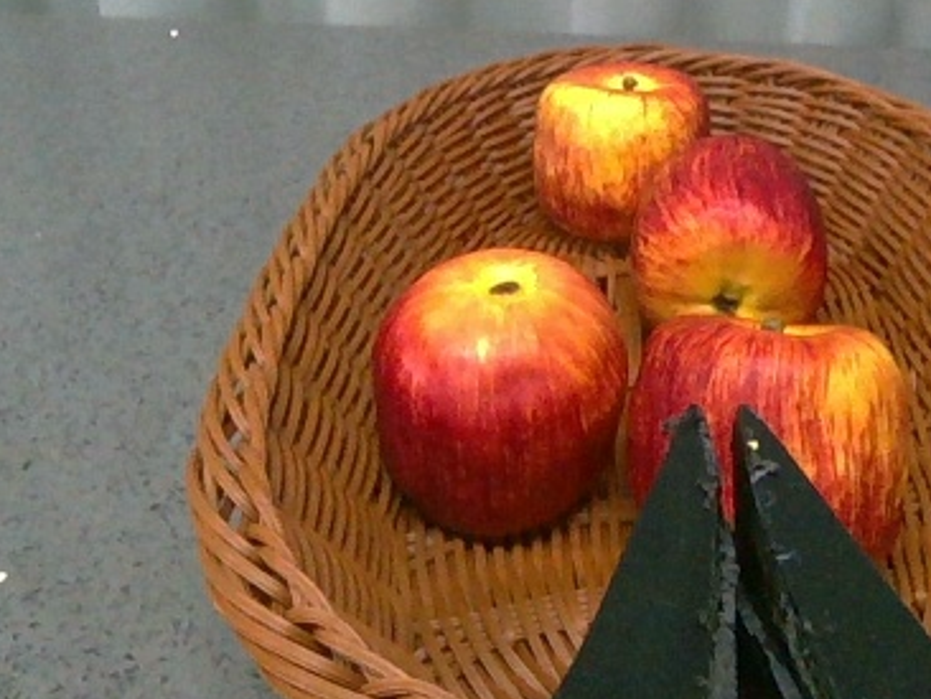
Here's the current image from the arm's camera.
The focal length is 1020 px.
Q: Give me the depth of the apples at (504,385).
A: 9.7 inches.
